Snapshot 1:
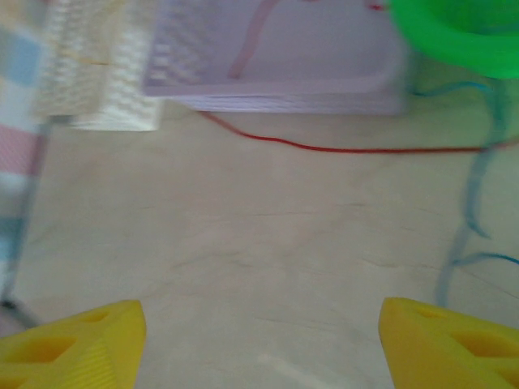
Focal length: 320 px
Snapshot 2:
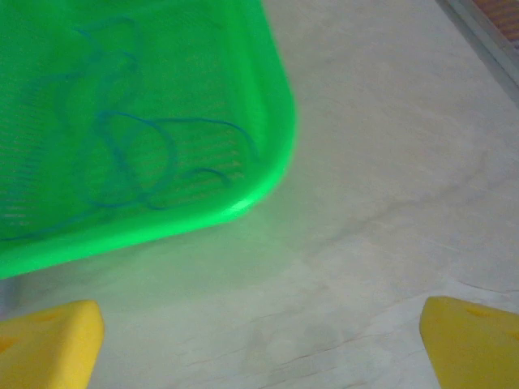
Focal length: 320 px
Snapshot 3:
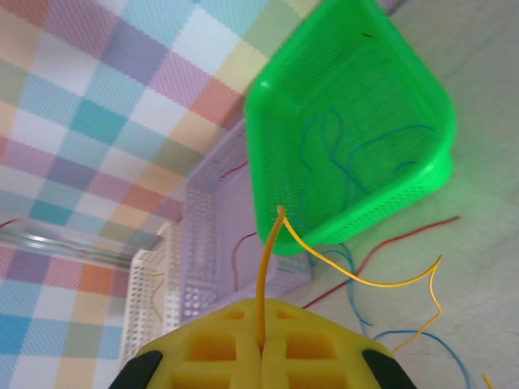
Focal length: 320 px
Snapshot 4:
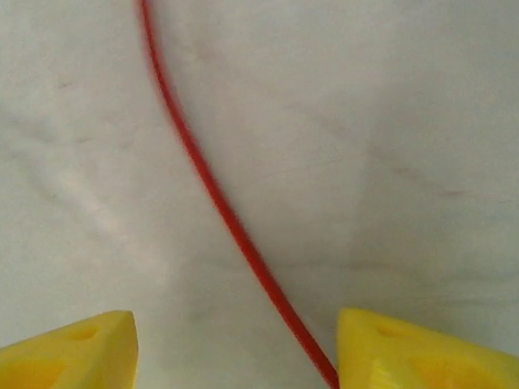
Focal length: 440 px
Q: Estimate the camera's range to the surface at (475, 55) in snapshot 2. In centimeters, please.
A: 29.7 cm.
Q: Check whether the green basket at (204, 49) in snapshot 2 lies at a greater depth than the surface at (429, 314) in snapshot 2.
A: yes
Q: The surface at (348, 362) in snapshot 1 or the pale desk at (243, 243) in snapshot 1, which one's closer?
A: Closer: the surface at (348, 362) in snapshot 1
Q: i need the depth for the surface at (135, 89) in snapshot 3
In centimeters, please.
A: Depth: 59.4 cm.
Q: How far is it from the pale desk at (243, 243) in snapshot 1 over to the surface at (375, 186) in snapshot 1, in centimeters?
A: Just about 14.0 cm.
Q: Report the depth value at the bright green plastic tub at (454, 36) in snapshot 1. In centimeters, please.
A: It's about 16.1 cm away.
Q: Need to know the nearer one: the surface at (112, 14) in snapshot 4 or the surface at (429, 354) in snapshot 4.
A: The nearer one is the surface at (429, 354) in snapshot 4.
